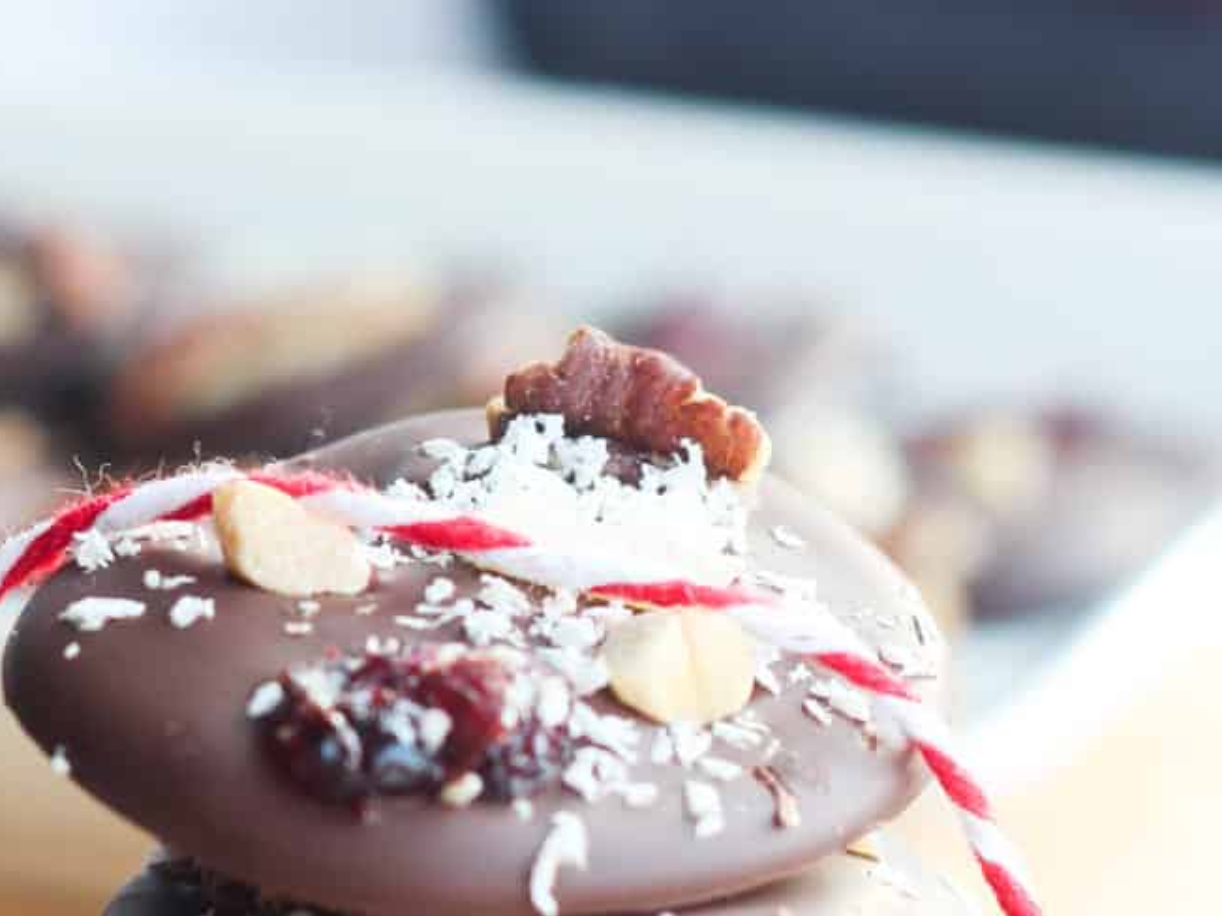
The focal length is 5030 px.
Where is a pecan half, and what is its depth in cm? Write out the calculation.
Pixel: (639, 406)
Edge pixels: (520, 365), (768, 449)
Apparent span = √((768 - 520)² + (449 - 365)²) = 262 px
Real span ≈ 1.3 cm
Distance from the camera = focal length · real span / apparent span = 5030 · 1.3 / 262 = 25.0 cm
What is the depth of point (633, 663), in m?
0.24
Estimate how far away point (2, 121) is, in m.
0.58
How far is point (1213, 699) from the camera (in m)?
0.42
